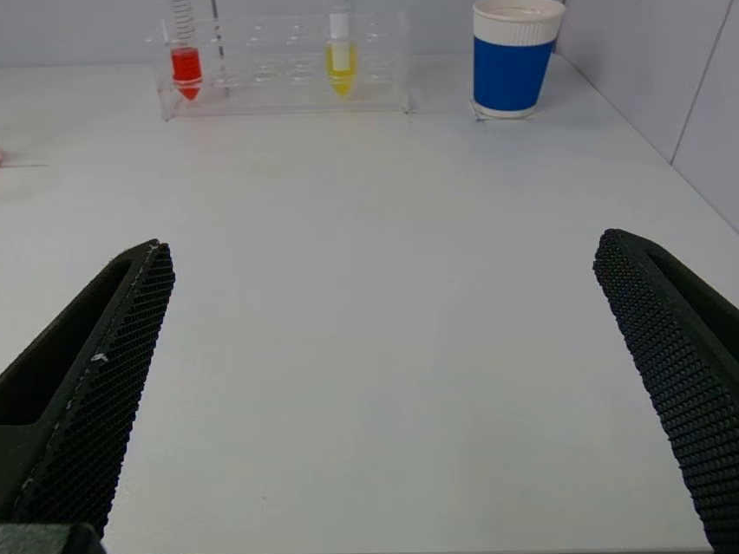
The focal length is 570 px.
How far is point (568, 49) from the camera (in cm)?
63.4
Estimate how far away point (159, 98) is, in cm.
58.6
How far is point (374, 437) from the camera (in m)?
0.255
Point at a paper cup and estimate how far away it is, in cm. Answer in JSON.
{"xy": [515, 24], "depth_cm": 45.9}
